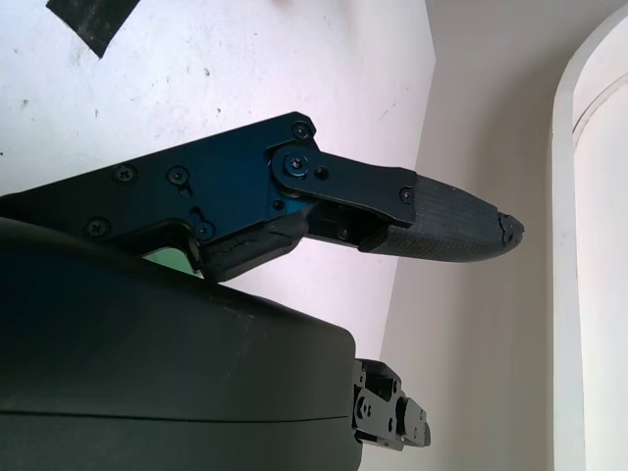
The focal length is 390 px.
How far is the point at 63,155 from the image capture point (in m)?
0.182

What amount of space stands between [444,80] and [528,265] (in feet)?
1.625

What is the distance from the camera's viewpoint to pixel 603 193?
0.797 meters

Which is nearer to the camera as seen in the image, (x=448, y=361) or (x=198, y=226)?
(x=198, y=226)

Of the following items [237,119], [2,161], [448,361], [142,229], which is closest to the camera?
[142,229]

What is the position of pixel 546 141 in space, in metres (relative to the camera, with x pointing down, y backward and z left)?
(-0.202, -0.813, -0.475)

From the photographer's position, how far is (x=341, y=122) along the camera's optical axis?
470mm

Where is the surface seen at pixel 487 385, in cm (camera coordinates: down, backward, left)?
(24.1, -62.0, -26.7)

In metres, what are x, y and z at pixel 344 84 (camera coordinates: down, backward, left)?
(-0.187, -0.475, -0.028)

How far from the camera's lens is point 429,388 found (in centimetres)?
63.1

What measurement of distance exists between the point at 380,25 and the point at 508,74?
469mm

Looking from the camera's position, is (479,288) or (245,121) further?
(479,288)

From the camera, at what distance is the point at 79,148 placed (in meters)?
0.189

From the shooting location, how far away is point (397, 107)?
687 millimetres

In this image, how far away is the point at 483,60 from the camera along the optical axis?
922mm

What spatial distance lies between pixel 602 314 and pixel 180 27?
809 mm

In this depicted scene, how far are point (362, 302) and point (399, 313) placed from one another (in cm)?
15.0

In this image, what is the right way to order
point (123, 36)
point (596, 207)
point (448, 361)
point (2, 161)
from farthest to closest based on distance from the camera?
point (596, 207), point (448, 361), point (123, 36), point (2, 161)

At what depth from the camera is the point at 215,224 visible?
3.12 inches

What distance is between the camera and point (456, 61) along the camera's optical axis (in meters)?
0.937

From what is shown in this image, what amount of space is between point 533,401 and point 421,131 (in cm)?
56.6

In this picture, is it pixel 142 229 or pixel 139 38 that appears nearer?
pixel 142 229

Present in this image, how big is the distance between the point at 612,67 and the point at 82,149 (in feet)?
3.557
